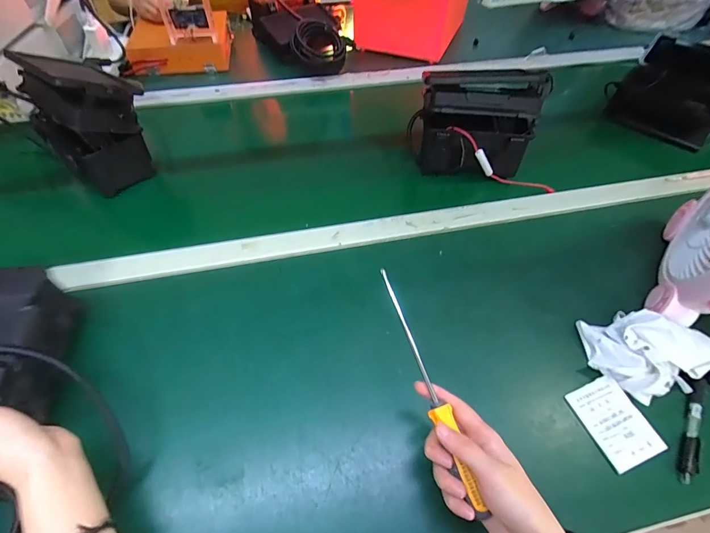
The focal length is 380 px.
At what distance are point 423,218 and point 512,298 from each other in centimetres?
17.9

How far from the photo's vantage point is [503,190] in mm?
661

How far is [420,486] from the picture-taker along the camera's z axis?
0.390 metres

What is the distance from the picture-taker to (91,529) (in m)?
0.299

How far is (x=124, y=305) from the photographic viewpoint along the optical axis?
482 millimetres

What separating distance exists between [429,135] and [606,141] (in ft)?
1.391

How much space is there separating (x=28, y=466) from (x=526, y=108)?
0.704 meters

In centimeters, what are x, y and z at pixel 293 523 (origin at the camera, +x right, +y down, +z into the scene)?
(-6.0, 25.1, 36.8)

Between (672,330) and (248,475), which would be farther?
(672,330)

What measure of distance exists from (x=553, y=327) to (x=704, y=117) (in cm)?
57.8

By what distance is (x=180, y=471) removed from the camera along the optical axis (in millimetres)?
386

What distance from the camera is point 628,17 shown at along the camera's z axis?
98.9cm

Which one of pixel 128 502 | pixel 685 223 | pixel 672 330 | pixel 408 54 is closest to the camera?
pixel 128 502

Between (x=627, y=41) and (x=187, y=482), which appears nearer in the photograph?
(x=187, y=482)

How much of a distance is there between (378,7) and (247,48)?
0.355 meters

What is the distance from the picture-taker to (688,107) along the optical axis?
74.4 centimetres

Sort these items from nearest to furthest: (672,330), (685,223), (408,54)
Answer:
(672,330)
(685,223)
(408,54)

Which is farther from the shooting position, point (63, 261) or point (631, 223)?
point (63, 261)

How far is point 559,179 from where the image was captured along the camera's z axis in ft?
3.106

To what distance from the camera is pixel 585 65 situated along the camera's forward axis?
3.077 ft

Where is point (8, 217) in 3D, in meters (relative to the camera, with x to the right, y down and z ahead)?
(-0.795, -0.113, 0.863)

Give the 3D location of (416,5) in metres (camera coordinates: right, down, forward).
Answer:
(0.134, -0.570, 0.821)

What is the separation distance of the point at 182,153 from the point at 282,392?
0.755 meters
